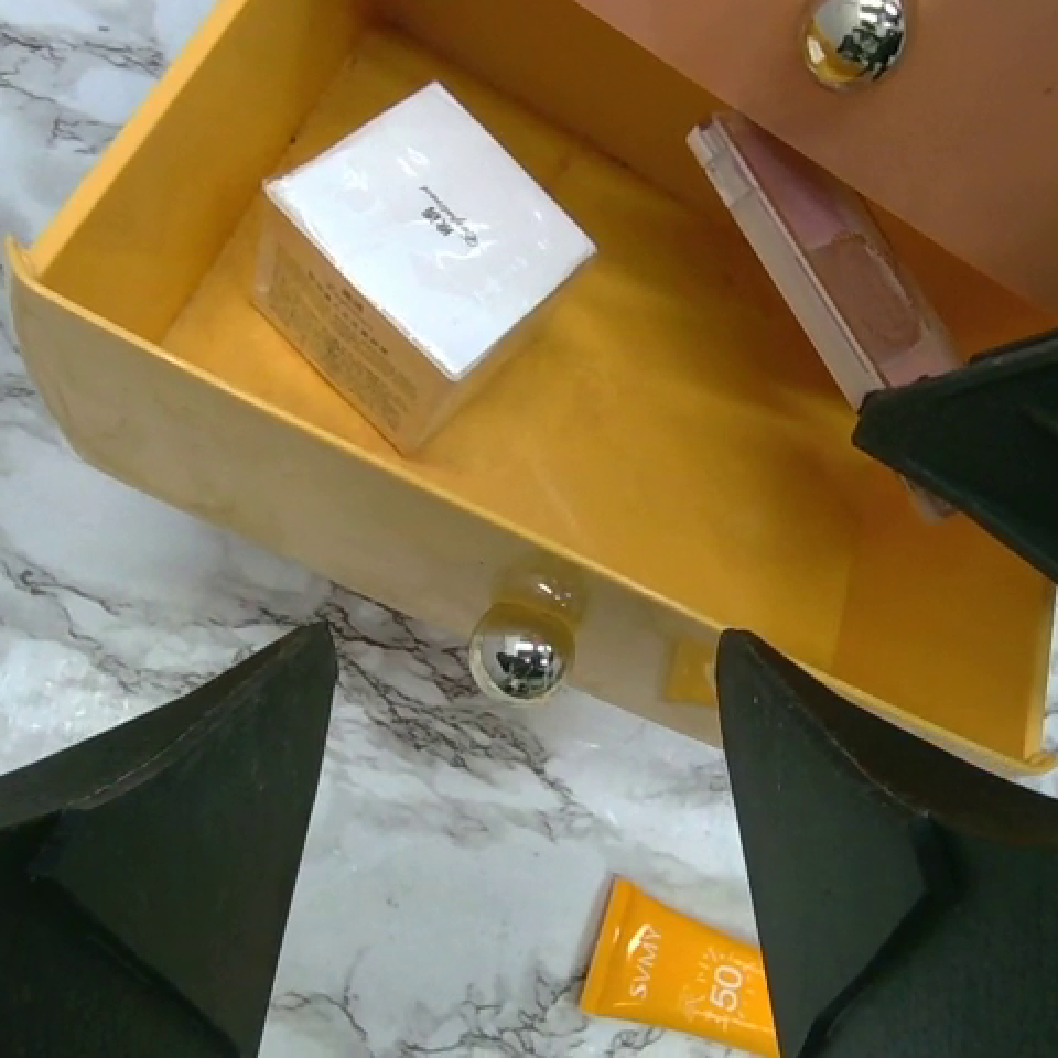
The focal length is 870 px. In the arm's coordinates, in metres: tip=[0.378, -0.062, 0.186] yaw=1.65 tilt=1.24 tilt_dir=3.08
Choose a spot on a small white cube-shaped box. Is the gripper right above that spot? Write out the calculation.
Small white cube-shaped box: at (415, 252)
Going straight down, the gripper lands at: (352, 744)
Offset right in the image: about -0.020 m (measured in the arm's xy plane; from this camera angle, the point appears right of the landing spot)
Offset up in the image: about 0.091 m
Image right, in the arm's axes = (cos(yaw), sin(yaw)) = (cos(1.65), sin(1.65)) = (-0.079, 0.997)
Image up, in the arm's axes = (-sin(yaw), cos(yaw)) = (-0.997, -0.079)
Move = offset right * image right + offset up * image up = -0.020 * (-0.079, 0.997) + 0.091 * (-0.997, -0.079) = (-0.089, -0.027) m
New position = tip + move = (0.378, -0.062) + (-0.089, -0.027) = (0.289, -0.089) m
Length of the move = sqrt((-0.089)^2 + (-0.027)^2) = 0.093 m
Lined up (within 0.02 m)? 0.093 >= 0.02, so no
